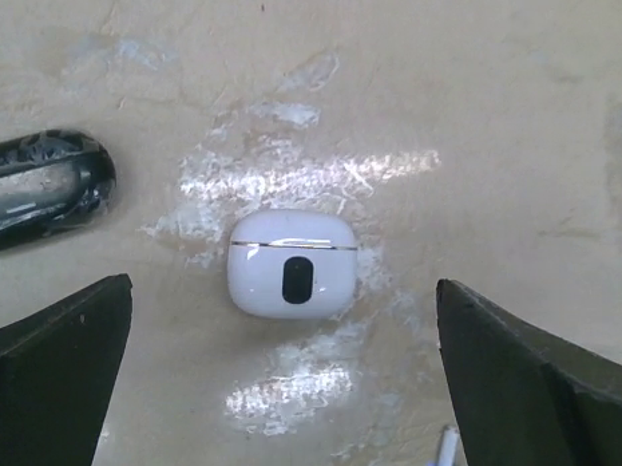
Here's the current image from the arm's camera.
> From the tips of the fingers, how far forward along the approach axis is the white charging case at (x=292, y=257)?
4.1cm
